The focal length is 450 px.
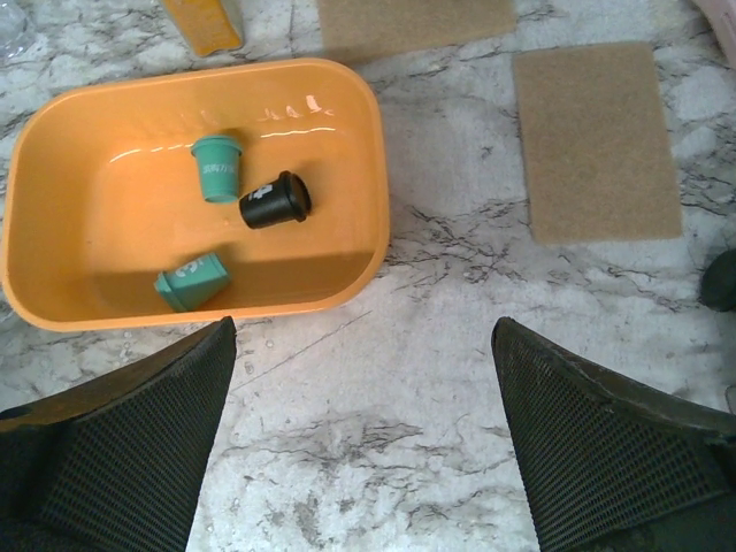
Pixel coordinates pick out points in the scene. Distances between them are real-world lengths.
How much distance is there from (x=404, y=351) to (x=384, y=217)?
0.325 ft

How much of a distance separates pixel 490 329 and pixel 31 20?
1.558 feet

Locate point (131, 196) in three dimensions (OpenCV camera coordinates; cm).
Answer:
(-18.5, -6.4, 34.8)

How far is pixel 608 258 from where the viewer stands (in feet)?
1.009

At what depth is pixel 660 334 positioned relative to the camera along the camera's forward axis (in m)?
0.294

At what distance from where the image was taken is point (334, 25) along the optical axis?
0.358 meters

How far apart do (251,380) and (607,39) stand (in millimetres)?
365

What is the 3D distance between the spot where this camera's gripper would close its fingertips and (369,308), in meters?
0.168

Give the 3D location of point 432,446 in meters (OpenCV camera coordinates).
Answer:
(0.041, 0.110, 0.294)

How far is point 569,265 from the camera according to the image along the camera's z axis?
30.9cm

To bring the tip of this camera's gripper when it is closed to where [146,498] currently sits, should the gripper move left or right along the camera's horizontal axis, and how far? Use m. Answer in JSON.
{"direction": "left", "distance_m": 0.040}

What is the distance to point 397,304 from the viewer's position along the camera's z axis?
0.315m

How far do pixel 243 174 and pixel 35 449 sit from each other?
30.3 cm

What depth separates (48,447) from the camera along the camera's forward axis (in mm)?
64

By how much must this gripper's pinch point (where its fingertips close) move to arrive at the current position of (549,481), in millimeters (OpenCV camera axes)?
(46, 28, -47)

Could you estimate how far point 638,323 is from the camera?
29.7 cm

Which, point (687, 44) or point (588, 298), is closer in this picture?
point (588, 298)

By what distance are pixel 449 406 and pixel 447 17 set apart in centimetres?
29.1

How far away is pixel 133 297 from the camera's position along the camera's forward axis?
0.331m

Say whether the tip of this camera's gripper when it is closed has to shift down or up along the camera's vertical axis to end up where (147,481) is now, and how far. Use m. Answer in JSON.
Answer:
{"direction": "down", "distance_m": 0.024}

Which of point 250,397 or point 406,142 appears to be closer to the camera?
point 250,397

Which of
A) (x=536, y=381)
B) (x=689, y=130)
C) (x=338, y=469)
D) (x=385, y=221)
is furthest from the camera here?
(x=689, y=130)

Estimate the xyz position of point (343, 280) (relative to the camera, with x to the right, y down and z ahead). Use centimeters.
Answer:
(-1.9, 0.1, 31.9)

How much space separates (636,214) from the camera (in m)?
0.308

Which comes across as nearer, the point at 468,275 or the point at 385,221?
the point at 385,221

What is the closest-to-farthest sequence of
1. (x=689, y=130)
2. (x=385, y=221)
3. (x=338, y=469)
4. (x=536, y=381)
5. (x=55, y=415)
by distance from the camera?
(x=55, y=415), (x=536, y=381), (x=385, y=221), (x=338, y=469), (x=689, y=130)

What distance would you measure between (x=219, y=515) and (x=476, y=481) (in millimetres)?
172
